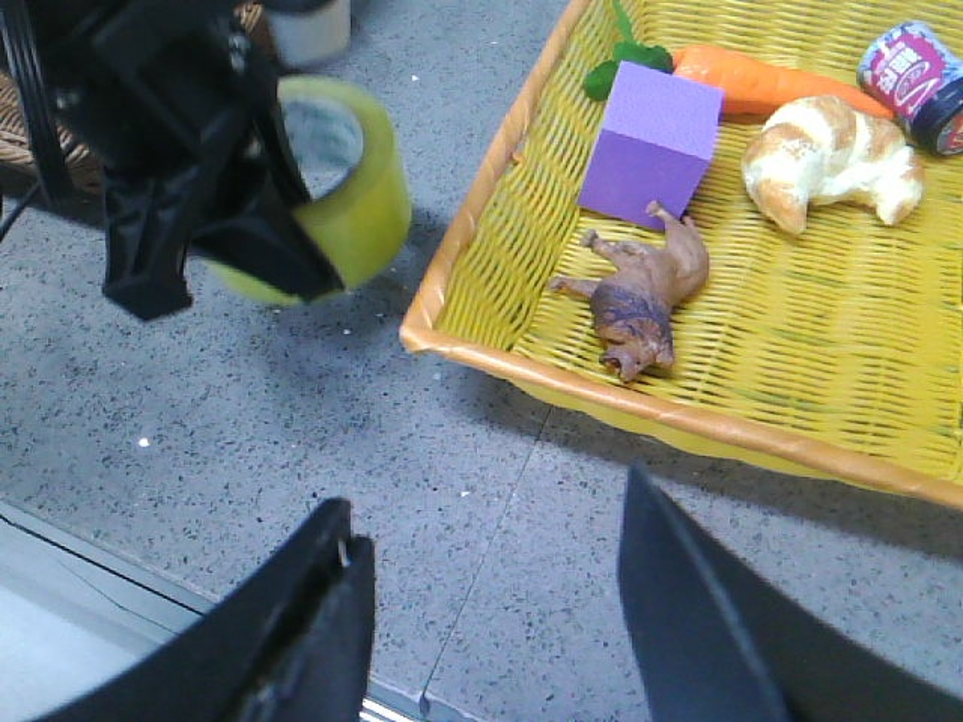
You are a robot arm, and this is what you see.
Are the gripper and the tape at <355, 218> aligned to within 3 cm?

no

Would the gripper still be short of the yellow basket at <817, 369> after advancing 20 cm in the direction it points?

yes

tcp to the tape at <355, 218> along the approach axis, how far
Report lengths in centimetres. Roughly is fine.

~23 cm

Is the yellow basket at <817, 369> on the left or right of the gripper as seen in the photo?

right

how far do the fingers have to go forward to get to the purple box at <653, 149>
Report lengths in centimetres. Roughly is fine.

~30 cm

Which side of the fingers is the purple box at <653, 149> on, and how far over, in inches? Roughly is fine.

3 in right

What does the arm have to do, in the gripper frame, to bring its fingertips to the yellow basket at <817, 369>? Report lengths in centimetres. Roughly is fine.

17 cm right; 7 cm down; 25 cm forward

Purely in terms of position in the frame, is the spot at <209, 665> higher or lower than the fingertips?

lower

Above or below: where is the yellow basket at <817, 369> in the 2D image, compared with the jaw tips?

above

